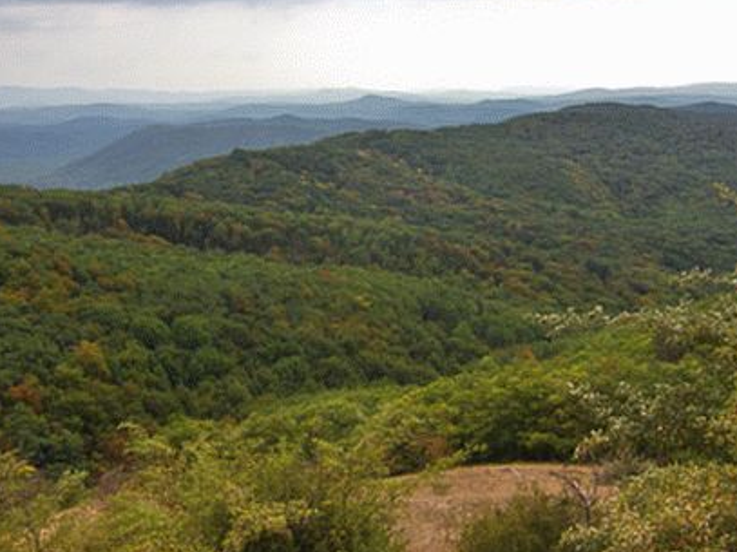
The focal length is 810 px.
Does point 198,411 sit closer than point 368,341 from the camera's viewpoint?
Yes

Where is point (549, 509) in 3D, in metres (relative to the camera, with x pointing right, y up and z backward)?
(2.92, -3.76, -13.55)

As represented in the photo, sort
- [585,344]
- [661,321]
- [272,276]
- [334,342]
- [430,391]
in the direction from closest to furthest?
[661,321] → [430,391] → [585,344] → [334,342] → [272,276]

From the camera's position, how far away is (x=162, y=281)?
62.1 metres

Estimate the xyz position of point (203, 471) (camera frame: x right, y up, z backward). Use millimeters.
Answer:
(-2042, -2394, -10175)

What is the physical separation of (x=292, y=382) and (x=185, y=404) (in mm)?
9214

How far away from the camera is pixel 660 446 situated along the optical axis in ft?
32.0

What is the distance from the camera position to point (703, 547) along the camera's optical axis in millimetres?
4565

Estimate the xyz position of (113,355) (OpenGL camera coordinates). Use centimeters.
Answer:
(-1543, -474, -4915)

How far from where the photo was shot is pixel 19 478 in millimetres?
11578

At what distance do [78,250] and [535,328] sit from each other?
39.9 meters

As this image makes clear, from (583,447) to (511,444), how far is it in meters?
20.5

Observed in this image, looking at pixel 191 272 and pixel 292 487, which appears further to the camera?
pixel 191 272

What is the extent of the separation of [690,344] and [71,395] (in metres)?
40.1

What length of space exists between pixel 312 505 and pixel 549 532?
506 centimetres

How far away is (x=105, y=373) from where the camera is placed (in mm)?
47178

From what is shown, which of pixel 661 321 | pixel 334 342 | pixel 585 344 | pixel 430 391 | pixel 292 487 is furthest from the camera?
pixel 334 342

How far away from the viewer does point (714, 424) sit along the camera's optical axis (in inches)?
221

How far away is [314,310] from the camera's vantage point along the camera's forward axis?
65.4m

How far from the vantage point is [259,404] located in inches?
1973

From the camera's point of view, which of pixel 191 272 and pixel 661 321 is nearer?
pixel 661 321

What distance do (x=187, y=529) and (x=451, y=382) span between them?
1140 inches

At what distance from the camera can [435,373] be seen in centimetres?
6184
